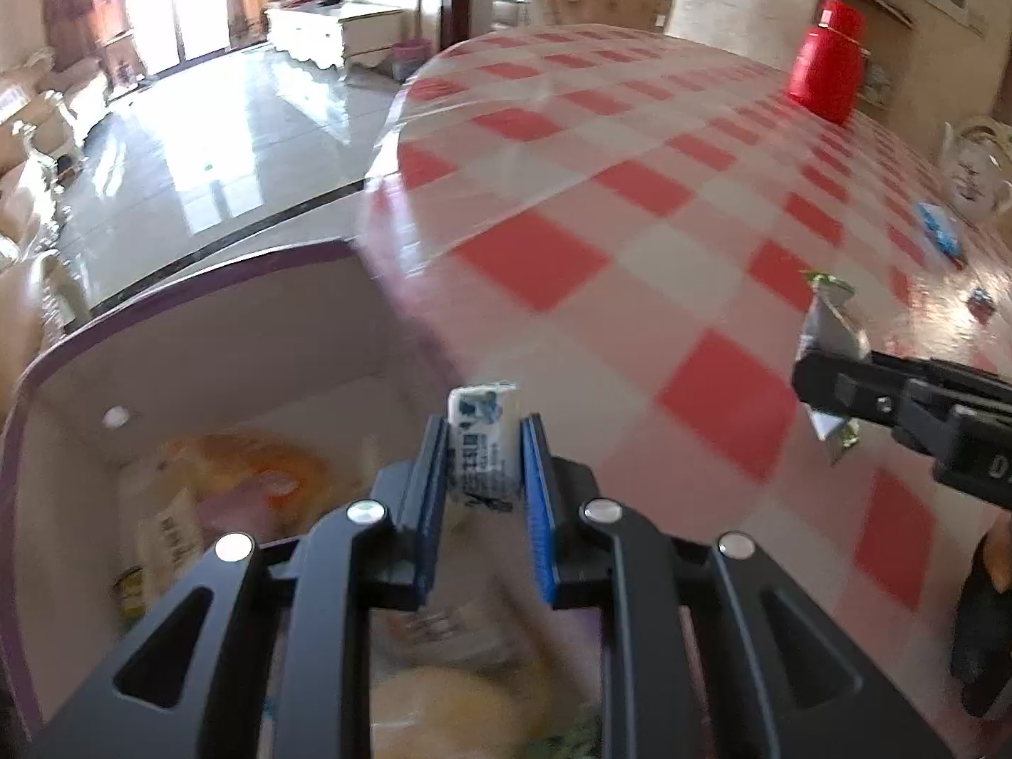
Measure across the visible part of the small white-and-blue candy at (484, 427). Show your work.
Real size ≈ 3.4 cm
Opposite edges: (484, 385), (484, 505)
Apparent size = 505 - 385 = 120 px
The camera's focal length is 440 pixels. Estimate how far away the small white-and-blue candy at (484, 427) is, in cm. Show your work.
Depth = focal length × real size / apparent size = 440 × 3.4 / 120 = 12.5 cm
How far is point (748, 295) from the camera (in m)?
0.200
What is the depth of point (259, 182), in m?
1.691
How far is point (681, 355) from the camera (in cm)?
17.1
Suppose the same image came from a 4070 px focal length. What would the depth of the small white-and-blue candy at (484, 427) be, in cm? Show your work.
Depth = focal length × real size / apparent size = 4070 × 3.4 / 120 = 115.3 cm
